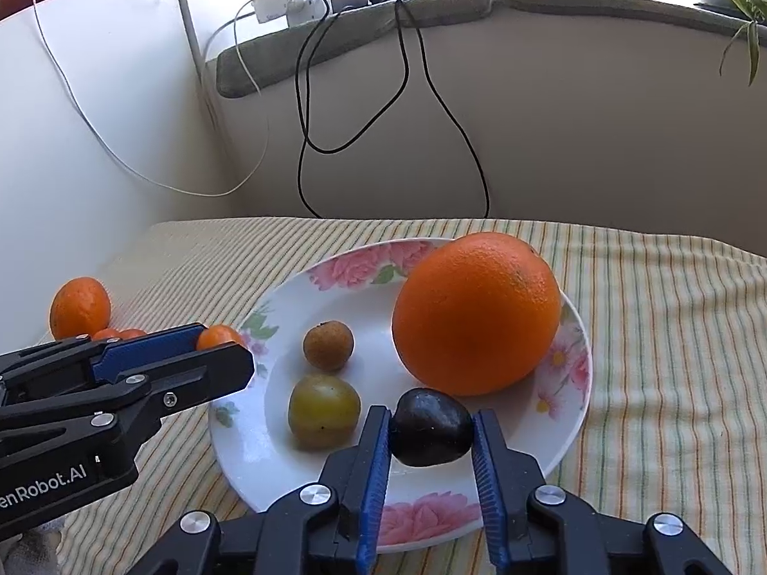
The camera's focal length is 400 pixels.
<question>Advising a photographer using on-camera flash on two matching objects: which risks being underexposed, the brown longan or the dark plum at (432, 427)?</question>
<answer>the brown longan</answer>
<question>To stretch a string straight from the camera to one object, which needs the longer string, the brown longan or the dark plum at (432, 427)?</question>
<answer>the brown longan</answer>
